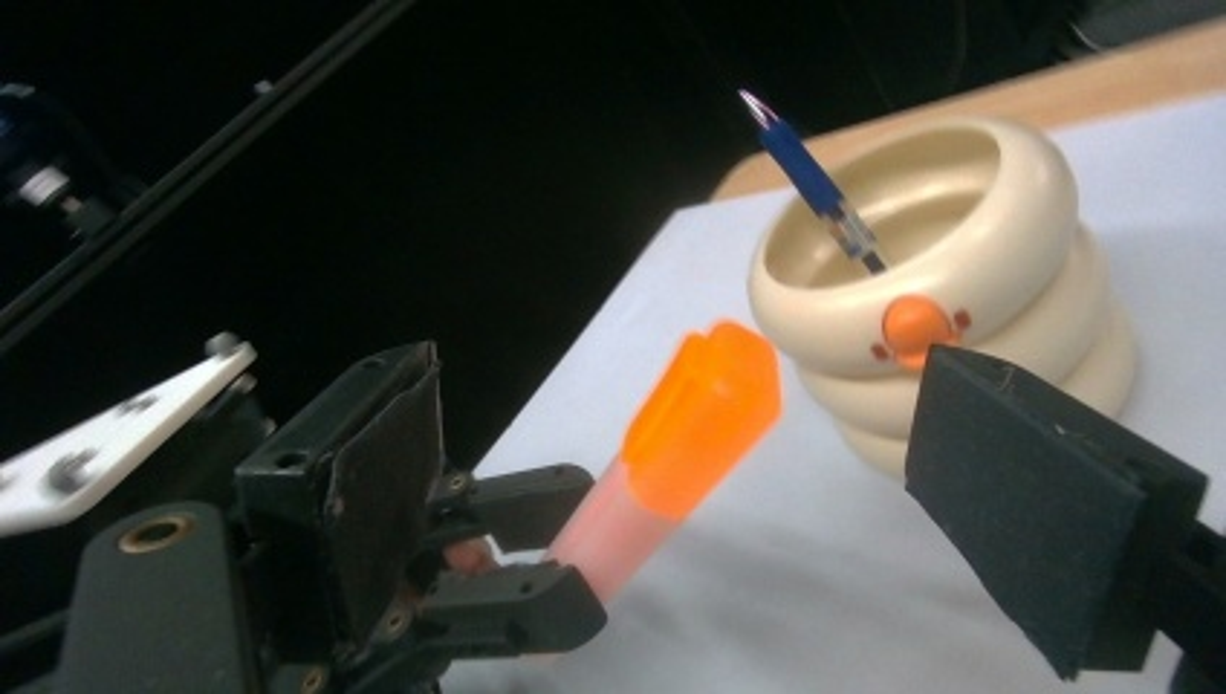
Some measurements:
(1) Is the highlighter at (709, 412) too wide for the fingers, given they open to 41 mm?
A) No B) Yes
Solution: A)
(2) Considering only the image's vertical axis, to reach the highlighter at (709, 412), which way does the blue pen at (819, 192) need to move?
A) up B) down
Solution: B)
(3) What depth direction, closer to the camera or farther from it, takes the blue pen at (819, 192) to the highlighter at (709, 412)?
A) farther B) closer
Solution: B)
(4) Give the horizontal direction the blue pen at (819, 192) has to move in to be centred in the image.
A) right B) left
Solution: B)
